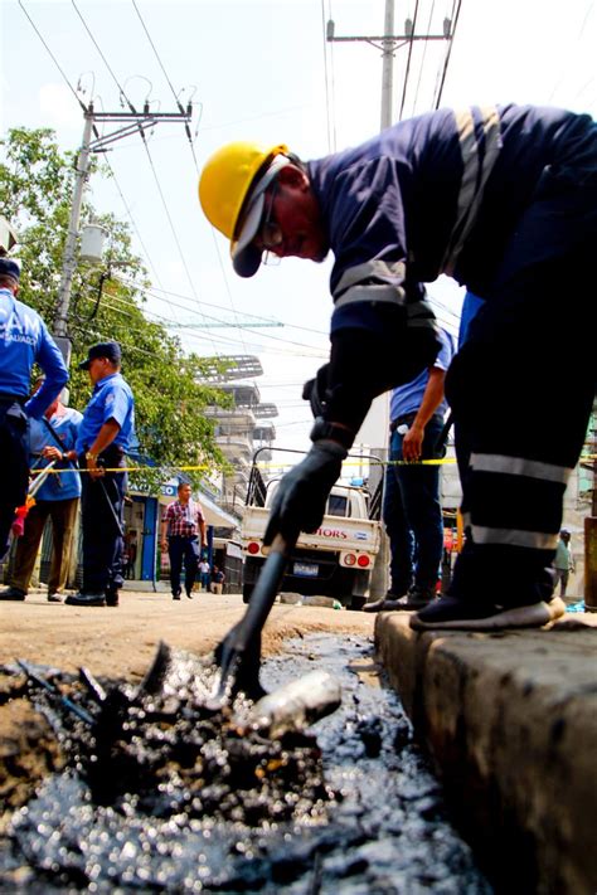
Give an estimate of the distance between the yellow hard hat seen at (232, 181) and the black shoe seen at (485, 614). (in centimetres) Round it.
approx. 107 centimetres
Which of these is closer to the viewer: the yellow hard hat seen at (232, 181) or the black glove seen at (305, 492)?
the black glove
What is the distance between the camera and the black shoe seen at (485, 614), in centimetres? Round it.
approx. 180 centimetres
